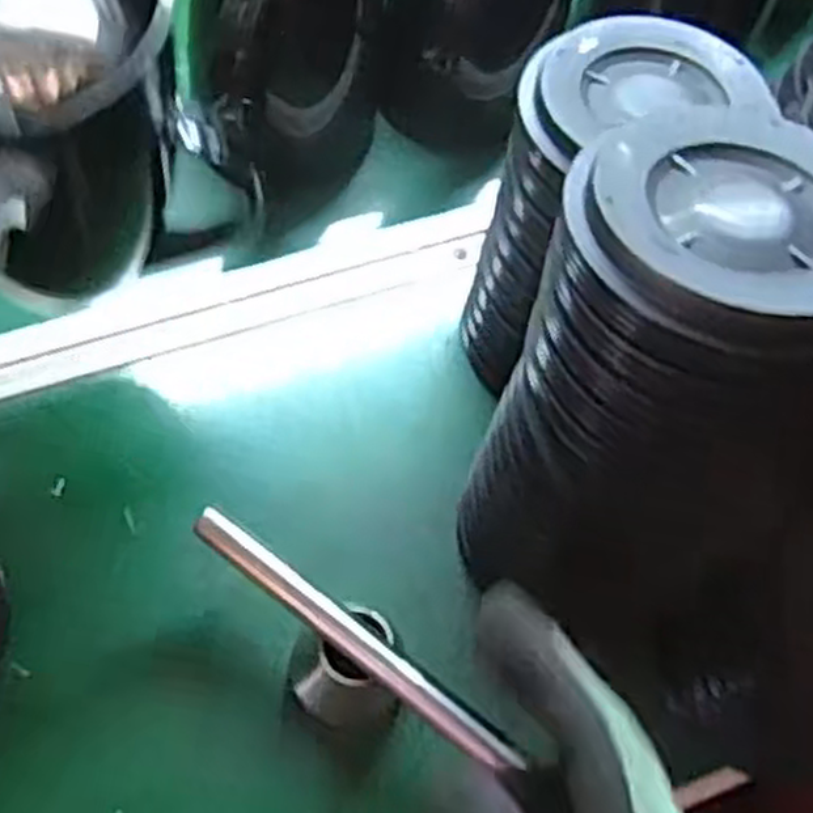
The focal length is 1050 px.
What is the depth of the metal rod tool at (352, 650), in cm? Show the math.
Edges: (199, 517), (523, 773)
Actual size across the line of sight ≈ 20.4 cm
Apparent size = √((523 - 199)² + (773 - 517)²) = 413 px
Depth = focal length × actual size / apparent size = 1050 × 20.4 / 413 = 51.9 cm
